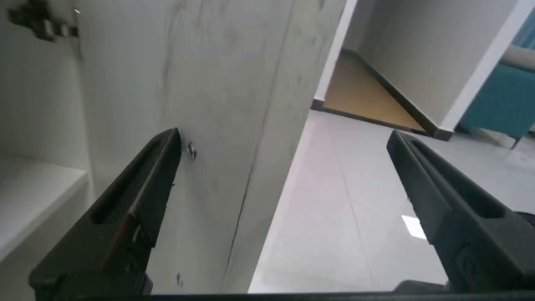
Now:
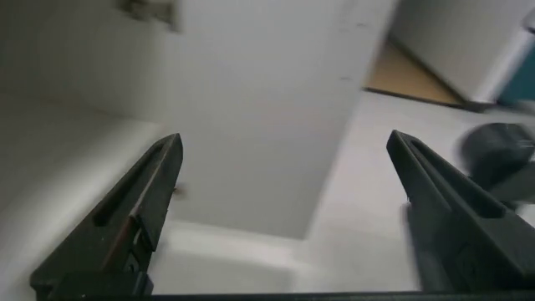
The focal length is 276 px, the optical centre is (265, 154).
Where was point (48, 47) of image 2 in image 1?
out of view
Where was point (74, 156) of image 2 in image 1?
out of view
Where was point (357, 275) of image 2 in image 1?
out of view
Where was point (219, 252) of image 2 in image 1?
out of view
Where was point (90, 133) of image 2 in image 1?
out of view
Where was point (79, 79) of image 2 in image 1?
out of view
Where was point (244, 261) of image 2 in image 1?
out of view
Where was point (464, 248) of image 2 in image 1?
on the gripper
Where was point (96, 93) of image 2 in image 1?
out of view
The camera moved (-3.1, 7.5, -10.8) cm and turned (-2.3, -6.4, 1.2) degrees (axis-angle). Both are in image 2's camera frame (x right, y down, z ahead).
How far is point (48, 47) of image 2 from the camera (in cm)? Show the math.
In image 1: out of view, so can't triangulate
Depth ~ 52.7 cm
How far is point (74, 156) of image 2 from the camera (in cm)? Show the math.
In image 1: out of view, so can't triangulate
Depth ~ 51.6 cm
